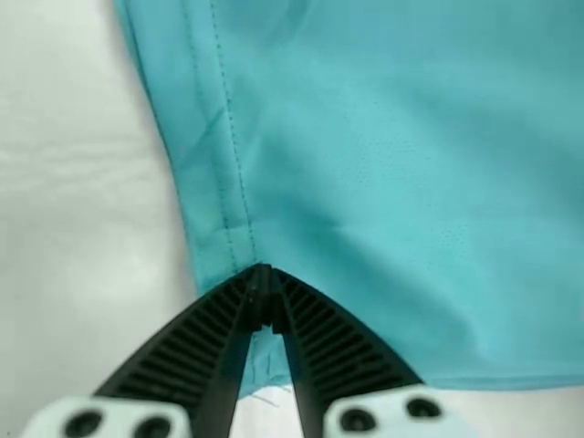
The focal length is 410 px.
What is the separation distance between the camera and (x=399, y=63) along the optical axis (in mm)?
115

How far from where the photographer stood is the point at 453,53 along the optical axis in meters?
0.11

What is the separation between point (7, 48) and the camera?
0.12 meters

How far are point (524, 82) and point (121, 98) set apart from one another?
0.12 meters

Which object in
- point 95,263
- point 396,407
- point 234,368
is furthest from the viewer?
point 95,263

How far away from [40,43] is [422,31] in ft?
0.35

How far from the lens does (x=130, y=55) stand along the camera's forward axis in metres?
0.12

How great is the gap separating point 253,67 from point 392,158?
4.8 cm

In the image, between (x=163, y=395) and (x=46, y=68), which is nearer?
(x=163, y=395)

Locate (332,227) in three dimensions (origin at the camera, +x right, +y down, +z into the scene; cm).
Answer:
(1.3, 0.3, 12.8)

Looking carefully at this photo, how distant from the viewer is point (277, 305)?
11.0cm

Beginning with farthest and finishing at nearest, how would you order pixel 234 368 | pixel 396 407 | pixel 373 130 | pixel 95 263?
pixel 95 263 > pixel 373 130 > pixel 234 368 > pixel 396 407

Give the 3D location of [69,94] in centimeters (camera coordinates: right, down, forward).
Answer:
(-6.6, -3.7, 12.3)

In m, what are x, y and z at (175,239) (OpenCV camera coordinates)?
(-0.039, 0.007, 0.137)

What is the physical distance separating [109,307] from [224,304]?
61 millimetres

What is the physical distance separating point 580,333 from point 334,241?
0.09 m

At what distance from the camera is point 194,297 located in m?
0.14

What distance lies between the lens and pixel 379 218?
0.417 ft

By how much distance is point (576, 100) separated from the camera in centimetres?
11.6

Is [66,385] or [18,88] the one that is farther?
[66,385]

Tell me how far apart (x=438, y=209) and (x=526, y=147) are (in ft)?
0.10

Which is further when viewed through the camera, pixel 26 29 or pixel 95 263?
pixel 95 263

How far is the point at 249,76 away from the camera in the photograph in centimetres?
11.5
